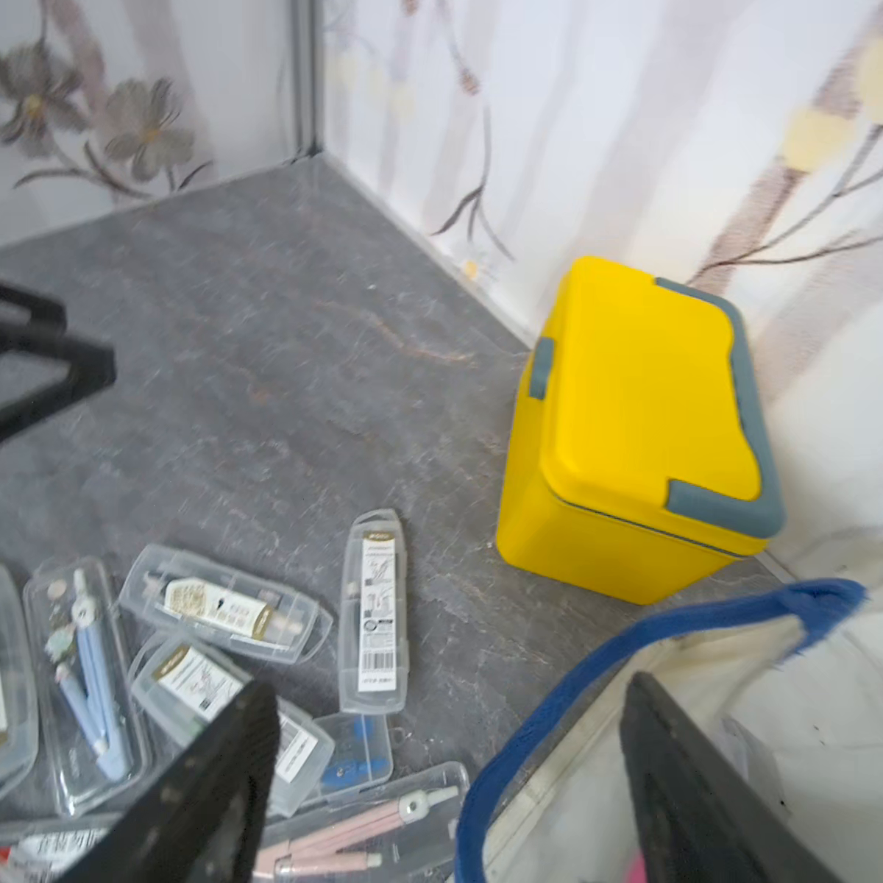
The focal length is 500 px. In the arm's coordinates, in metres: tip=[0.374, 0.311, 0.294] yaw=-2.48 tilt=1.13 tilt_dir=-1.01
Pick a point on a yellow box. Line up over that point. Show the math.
Yellow box: at (639, 498)
Going straight down, the gripper lands at: (351, 798)
Error right in the image ≈ 0.150 m
Error up in the image ≈ 0.138 m
Image right, in the arm's axes = (cos(yaw), sin(yaw)) = (cos(-2.48), sin(-2.48)) = (-0.789, -0.614)
Image up, in the arm's axes = (-sin(yaw), cos(yaw)) = (0.614, -0.789)
Move = error right × image right + error up × image up = 0.150 × (-0.789, -0.614) + 0.138 × (0.614, -0.789) = (-0.034, -0.201) m
New position = tip + move = (0.374, 0.311) + (-0.034, -0.201) = (0.340, 0.110) m
Distance to move = √((-0.034)² + (-0.201)²) = 0.204 m
Lined up to begin with (within 0.02 m)? 0.204 ≥ 0.02, so no
